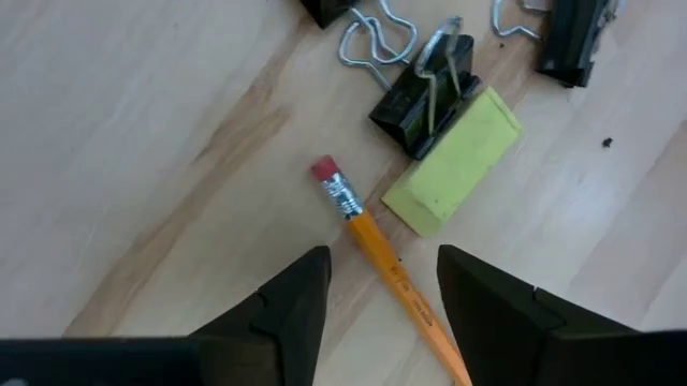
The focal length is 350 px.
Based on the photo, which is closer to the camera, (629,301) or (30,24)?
(30,24)

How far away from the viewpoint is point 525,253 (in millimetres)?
138

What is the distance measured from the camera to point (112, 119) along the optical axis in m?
0.102

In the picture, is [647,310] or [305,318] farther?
[647,310]

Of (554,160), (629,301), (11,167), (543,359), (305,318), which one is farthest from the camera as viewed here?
(629,301)

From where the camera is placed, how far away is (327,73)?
11.1 cm

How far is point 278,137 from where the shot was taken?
0.112 m

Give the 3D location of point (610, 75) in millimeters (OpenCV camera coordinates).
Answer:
(99, -46, 129)

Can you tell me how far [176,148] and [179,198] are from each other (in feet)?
0.052

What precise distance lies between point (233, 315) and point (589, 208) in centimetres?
14.3

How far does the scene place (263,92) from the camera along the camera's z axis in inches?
4.28

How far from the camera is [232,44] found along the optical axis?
10.4 centimetres

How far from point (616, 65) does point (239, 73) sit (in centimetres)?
13.6

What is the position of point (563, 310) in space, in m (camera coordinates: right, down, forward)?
(0.040, 0.021, 0.063)

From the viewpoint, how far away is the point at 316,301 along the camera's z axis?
0.285ft

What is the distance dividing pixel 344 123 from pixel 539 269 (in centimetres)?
9.9

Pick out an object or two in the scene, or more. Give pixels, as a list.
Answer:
- pencil (384,268)
- binder clip (424,97)

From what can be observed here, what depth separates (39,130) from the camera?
0.323 ft
